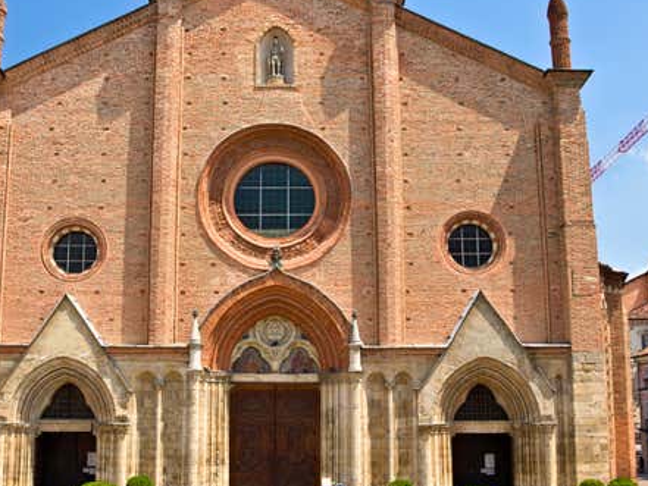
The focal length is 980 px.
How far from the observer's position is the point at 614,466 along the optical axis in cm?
3055

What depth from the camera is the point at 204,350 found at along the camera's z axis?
28.0m

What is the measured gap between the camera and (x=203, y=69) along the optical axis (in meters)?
29.9

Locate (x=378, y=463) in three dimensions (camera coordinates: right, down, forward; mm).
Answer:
(1494, 6120, 27551)

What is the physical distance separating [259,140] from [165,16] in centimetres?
480

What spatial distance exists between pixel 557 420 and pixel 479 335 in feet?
10.4

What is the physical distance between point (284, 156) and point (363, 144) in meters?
2.44

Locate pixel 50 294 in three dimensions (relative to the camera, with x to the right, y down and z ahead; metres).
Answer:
(-8.08, 1.52, 28.50)

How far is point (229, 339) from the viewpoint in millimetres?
28680

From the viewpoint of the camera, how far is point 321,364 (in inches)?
1127

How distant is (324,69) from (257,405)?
34.1 feet

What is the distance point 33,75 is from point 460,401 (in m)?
16.2

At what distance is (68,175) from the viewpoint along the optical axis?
96.1 ft

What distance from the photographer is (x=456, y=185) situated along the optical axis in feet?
97.0

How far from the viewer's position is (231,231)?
29171 millimetres

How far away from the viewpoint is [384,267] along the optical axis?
28.4 meters

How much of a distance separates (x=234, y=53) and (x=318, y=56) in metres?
2.59

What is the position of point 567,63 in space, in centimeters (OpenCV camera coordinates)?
(732, -540, 2998)
